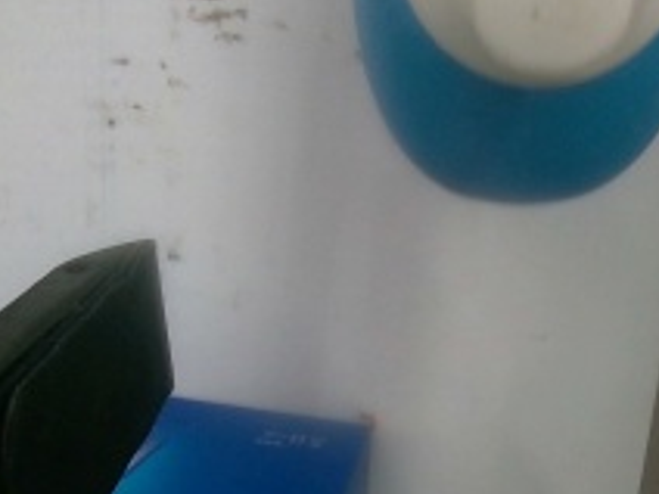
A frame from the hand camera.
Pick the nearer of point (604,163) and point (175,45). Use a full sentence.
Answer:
In the depth comparison of point (604,163) and point (175,45), the closer one is point (604,163).
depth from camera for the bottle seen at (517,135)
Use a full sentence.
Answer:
The distance from the camera to the bottle seen at (517,135) is 9.1 cm.
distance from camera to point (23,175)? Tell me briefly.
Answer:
By my estimate, point (23,175) is 38.0 cm from the camera.
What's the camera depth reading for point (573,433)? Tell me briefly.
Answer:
Looking through the camera, point (573,433) is about 33.8 cm away.
